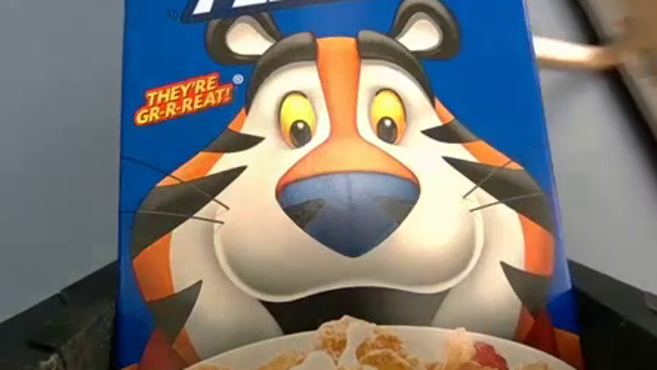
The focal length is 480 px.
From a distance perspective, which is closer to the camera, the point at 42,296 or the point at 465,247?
the point at 465,247

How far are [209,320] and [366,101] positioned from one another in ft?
0.135

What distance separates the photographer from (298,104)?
77 mm

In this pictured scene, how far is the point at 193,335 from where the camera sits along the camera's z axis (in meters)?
0.068

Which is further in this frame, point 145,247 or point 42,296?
point 42,296

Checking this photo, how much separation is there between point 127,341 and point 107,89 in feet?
0.696

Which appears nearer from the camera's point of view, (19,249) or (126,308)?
(126,308)

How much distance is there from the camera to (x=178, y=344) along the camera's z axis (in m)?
0.068

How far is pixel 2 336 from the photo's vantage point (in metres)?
0.061

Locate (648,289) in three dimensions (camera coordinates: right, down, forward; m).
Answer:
(0.220, 0.072, 0.342)

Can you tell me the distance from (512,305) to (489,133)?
2.6 cm

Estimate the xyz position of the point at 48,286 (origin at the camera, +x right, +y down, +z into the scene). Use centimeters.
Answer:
(-11.9, 4.3, 19.6)

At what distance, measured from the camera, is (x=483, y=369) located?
0.067m

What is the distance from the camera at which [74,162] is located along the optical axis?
0.733 feet

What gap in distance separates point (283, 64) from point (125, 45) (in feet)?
0.093

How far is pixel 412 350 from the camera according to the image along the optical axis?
0.223 feet

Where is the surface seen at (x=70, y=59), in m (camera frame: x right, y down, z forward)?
(-0.137, -0.066, 0.245)

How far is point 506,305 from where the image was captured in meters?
0.070

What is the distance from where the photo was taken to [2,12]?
0.792 feet

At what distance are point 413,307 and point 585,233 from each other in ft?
1.052
